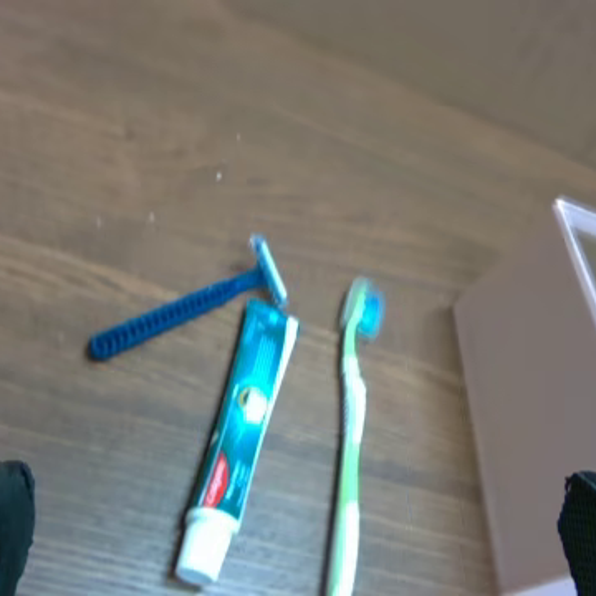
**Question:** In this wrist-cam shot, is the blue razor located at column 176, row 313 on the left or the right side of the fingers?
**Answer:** left

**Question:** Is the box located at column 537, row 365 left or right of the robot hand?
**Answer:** right

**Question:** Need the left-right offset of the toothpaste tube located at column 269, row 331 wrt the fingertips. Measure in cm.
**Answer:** left 2

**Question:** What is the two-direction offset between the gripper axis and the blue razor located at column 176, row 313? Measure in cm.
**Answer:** left 7 / down 6

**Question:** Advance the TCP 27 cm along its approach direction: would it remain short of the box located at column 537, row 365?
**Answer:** no

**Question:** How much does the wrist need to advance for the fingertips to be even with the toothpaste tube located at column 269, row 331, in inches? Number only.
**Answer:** 7

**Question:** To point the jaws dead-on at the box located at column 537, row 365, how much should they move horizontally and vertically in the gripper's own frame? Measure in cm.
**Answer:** right 12 / down 8

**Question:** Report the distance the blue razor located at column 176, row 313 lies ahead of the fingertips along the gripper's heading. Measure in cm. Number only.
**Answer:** 18

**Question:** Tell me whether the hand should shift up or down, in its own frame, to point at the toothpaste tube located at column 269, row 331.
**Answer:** down

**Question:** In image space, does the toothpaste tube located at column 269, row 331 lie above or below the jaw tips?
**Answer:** above

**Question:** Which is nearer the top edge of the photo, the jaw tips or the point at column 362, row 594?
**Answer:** the jaw tips

